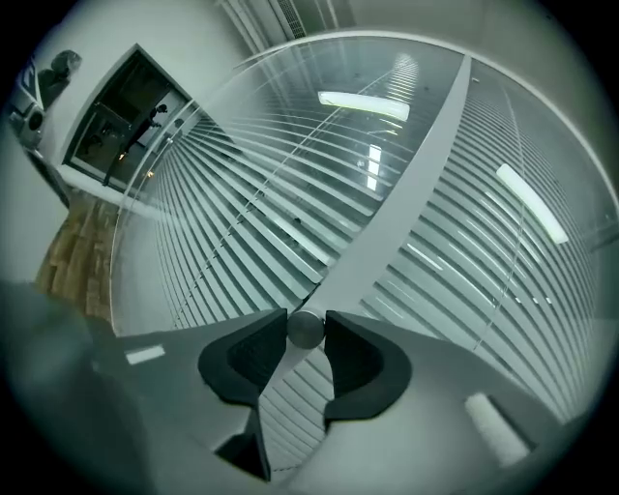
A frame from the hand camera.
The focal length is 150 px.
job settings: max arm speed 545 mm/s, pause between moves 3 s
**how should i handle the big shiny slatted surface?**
touch it gently and keep hard edges off it so it doesn't get scratched.

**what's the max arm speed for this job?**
545 mm/s

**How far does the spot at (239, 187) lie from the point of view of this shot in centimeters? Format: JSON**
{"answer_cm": 23.0}

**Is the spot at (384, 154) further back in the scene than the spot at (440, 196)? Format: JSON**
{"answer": true}

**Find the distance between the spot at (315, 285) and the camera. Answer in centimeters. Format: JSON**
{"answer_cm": 15.1}

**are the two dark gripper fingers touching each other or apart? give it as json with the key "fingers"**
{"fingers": "apart"}

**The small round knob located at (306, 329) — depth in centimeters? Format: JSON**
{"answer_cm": 10.1}

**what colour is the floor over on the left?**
brown

